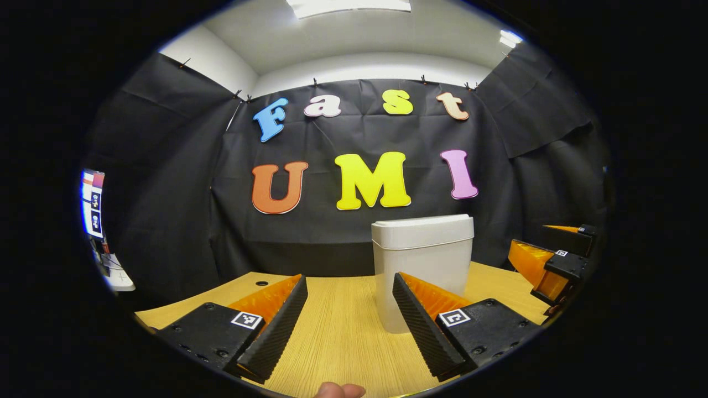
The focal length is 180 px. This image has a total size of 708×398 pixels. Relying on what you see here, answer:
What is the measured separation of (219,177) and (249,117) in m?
0.483

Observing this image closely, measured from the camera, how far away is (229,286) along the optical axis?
1.458 ft

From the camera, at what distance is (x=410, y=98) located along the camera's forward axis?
88.1 centimetres

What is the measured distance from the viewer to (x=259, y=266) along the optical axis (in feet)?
2.337

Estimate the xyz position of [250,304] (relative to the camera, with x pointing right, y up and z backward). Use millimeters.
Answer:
(-65, -73, -82)

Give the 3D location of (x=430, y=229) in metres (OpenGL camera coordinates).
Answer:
(0.125, -0.046, -0.259)

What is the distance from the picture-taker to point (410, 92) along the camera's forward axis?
89.3 centimetres

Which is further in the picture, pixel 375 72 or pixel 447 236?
pixel 375 72

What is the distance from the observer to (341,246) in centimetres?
71.1

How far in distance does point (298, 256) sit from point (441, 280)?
0.605 meters

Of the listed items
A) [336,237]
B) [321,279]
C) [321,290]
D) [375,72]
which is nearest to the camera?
[321,290]

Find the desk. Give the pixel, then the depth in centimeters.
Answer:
(343, 326), 30.6 centimeters

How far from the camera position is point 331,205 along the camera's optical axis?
0.767 metres

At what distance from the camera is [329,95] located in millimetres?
880

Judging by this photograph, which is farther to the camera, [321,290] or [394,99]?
[394,99]

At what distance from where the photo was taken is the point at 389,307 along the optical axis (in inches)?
10.67

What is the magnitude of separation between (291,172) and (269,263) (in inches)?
19.58

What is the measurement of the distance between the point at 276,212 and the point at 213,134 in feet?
2.155
